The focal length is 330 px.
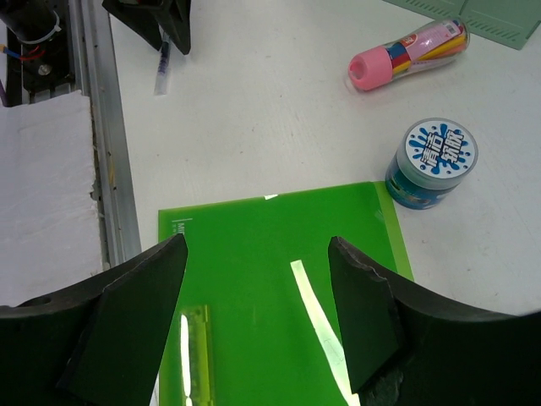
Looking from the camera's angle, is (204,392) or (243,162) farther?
(243,162)

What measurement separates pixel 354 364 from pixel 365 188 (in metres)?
0.267

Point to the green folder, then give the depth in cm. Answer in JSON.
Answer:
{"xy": [253, 321], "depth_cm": 31.5}

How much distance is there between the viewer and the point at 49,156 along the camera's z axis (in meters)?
0.413

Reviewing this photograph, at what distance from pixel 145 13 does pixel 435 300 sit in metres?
0.462

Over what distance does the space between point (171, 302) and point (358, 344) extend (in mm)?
72

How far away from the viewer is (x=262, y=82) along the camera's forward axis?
1.376ft

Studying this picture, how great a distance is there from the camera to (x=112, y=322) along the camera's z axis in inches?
3.23

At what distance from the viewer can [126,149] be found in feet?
1.345

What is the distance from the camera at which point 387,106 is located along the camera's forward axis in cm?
38.7

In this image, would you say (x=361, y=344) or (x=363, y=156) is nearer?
(x=361, y=344)

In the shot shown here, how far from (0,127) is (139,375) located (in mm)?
499

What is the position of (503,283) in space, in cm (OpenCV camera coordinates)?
(21.8, 7.1, 30.7)

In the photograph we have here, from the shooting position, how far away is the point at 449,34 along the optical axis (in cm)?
36.0

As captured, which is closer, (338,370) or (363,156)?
(338,370)

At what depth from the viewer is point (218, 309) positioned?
32.2 centimetres

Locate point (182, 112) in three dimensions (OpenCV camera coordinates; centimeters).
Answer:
(-11.2, -12.1, 41.7)

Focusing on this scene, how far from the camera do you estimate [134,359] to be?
0.313 feet
